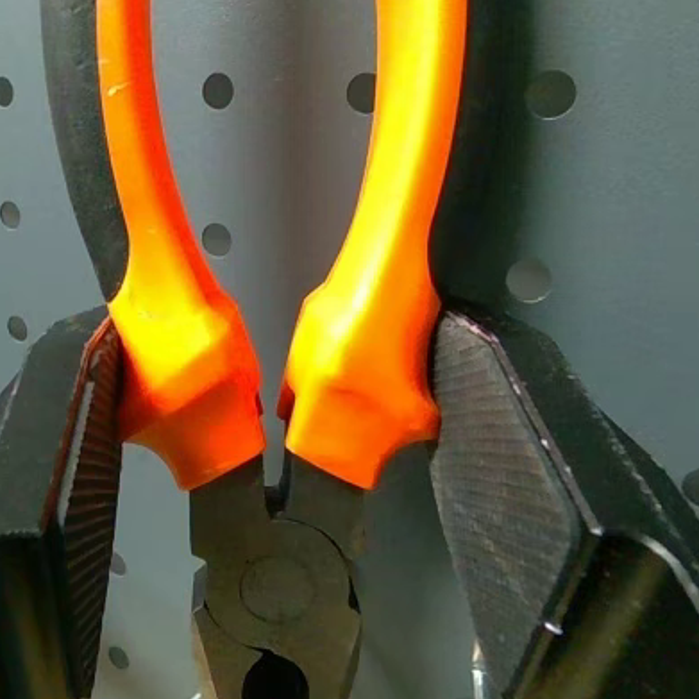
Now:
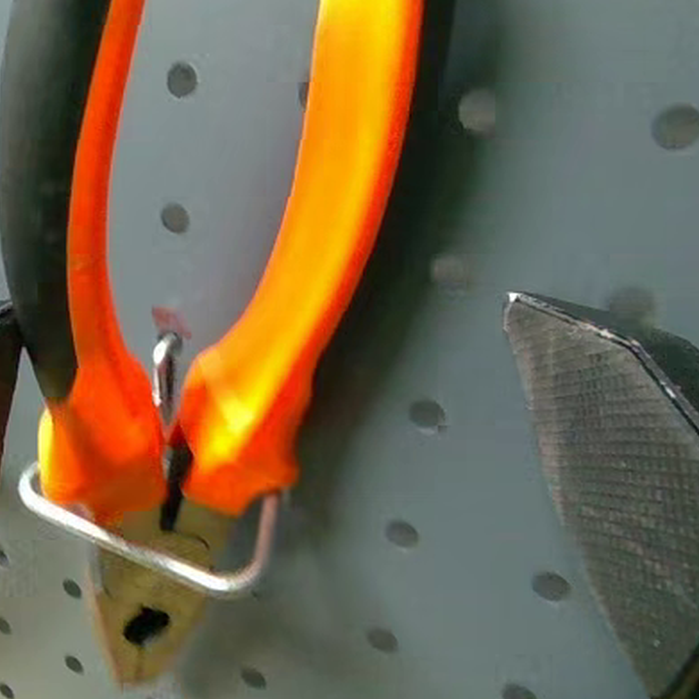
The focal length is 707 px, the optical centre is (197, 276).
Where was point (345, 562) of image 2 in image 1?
out of view
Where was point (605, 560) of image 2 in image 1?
on the gripper
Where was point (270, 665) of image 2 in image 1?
out of view
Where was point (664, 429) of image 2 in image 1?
on the gripper
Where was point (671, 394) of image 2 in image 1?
on the gripper
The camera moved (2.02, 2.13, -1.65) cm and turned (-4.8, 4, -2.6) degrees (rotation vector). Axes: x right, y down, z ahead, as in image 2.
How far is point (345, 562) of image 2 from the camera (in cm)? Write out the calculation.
In image 1: out of view, so can't triangulate
Estimated depth ≈ 13.1 cm
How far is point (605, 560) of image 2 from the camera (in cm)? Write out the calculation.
In image 1: it moves with the camera, so can't triangulate
Estimated depth ≈ 7.8 cm
